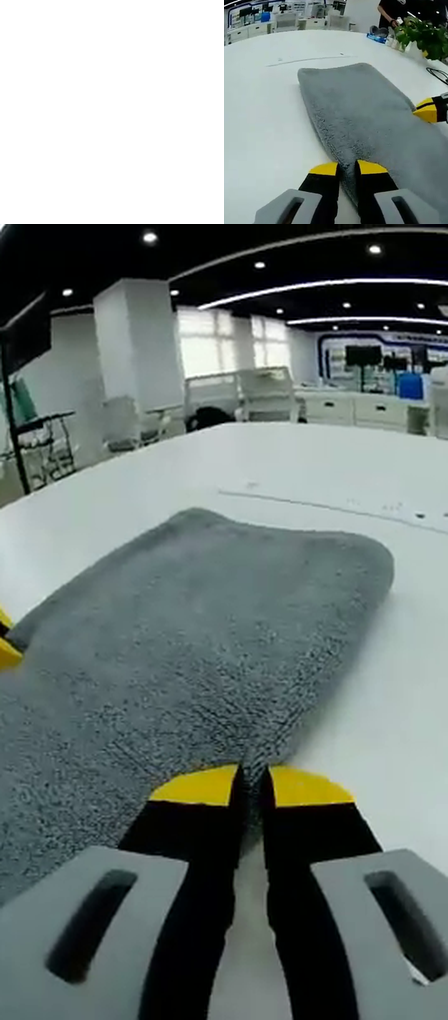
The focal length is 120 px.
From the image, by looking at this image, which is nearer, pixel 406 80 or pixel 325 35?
pixel 406 80

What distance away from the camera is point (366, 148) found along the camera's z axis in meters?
0.127

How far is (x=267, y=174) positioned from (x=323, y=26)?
2.734m

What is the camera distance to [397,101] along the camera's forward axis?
19.1 centimetres

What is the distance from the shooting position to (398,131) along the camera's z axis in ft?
0.477

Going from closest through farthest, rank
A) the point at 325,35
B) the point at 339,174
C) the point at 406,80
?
the point at 339,174, the point at 406,80, the point at 325,35

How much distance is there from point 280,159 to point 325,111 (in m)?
0.084

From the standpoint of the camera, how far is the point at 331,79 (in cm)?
21.2

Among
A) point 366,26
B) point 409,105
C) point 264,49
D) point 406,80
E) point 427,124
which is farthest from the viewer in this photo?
point 366,26

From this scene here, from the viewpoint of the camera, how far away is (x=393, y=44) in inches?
25.24

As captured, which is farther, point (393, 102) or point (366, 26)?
point (366, 26)

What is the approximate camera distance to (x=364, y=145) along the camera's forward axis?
0.425 ft

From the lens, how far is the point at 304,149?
0.446 ft

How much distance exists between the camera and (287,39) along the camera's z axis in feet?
1.592

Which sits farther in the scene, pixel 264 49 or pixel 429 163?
pixel 264 49

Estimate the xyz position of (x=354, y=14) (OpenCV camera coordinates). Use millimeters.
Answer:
(391, -2632, 2487)

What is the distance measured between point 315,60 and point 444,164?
1.214 ft

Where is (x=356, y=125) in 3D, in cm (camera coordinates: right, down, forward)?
(2.5, 1.6, 14.8)

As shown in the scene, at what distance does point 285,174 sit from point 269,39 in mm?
656

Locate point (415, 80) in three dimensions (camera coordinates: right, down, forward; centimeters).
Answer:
(26.2, -10.5, 33.1)

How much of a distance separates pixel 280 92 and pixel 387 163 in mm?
200

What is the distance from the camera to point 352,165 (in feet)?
0.368

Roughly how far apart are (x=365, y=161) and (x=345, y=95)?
4.35 inches
